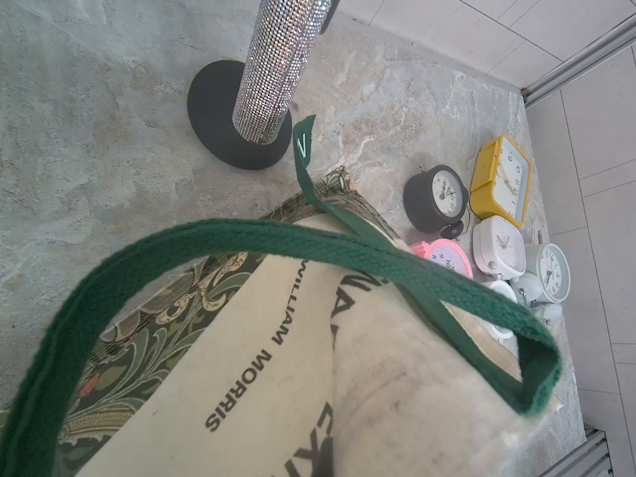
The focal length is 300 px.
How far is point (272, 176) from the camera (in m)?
0.353
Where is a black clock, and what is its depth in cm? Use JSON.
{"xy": [436, 193], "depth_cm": 45.7}
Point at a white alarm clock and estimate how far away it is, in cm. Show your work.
Position in the image: (497, 239)
Edges: (493, 216), (503, 278)
Size in the image = sqrt((503 - 493)**2 + (278 - 216)**2) = 63 px
Actual size ~ 10.1 cm
Distance from the camera = focal length * actual size / size in the image = 300 * 10.1 / 63 = 48.1 cm
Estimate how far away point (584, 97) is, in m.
0.642
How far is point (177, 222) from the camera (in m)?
0.296
